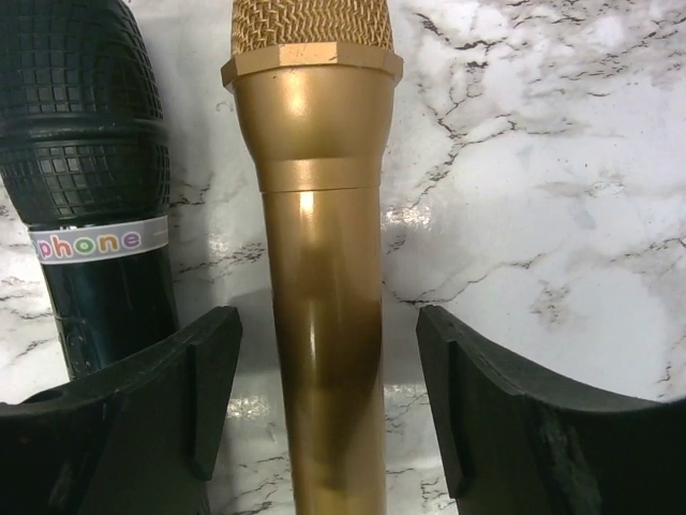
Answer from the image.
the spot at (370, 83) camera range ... 11 cm
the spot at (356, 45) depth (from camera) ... 10 cm
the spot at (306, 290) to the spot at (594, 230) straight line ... 11 cm
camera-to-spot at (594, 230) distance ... 15 cm
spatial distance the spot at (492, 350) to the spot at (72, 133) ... 12 cm
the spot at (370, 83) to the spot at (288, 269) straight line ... 6 cm
